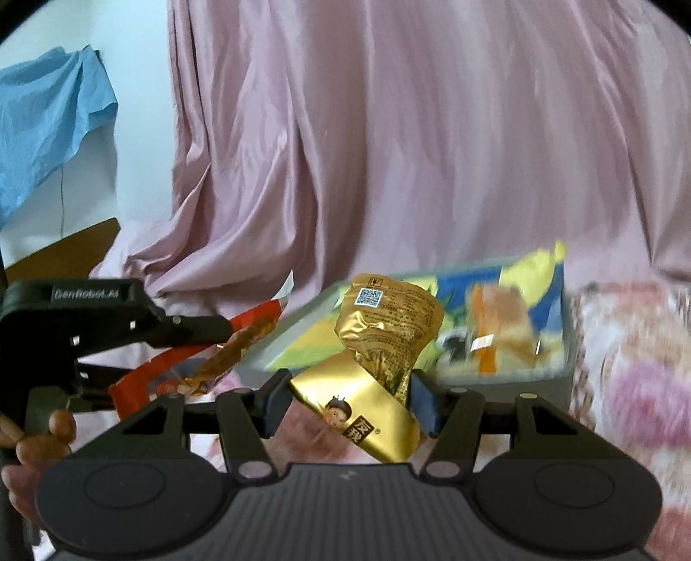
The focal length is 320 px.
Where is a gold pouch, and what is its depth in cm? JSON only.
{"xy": [337, 388], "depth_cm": 12.3}
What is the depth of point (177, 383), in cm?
15.9
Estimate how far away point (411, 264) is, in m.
0.579
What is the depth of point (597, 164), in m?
0.373
